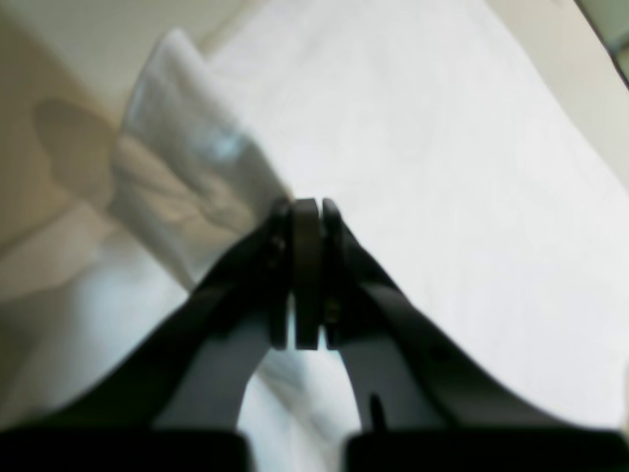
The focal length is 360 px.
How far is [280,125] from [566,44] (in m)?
0.37

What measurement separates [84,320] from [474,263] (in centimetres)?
20.5

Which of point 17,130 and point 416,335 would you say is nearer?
point 416,335

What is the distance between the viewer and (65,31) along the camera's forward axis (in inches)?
5.16

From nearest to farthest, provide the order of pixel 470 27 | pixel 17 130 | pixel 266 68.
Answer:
pixel 17 130 < pixel 266 68 < pixel 470 27

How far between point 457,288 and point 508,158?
0.12 metres

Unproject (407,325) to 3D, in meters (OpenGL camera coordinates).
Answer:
(0.018, -0.017, -0.070)

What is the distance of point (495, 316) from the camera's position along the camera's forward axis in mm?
220

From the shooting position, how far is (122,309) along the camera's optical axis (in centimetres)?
12.0

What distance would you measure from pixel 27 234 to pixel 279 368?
101mm

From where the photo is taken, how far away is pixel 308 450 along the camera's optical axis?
140 millimetres

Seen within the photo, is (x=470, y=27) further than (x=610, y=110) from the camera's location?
No

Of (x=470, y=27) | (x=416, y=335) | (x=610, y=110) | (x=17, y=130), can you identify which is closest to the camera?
(x=416, y=335)

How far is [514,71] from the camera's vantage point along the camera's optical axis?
302 mm

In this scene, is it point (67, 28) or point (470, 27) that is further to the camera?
point (470, 27)

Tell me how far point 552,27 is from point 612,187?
17.1 centimetres

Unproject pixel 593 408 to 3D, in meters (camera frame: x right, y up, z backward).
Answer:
(0.198, -0.123, -0.256)

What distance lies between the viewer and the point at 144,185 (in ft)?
0.42

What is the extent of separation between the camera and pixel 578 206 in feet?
1.01

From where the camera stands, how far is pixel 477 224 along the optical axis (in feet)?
0.76

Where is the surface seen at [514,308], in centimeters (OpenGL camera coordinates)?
(12.8, -4.7, -23.2)

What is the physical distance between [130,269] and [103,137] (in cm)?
5.0

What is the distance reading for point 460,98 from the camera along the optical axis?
0.25m
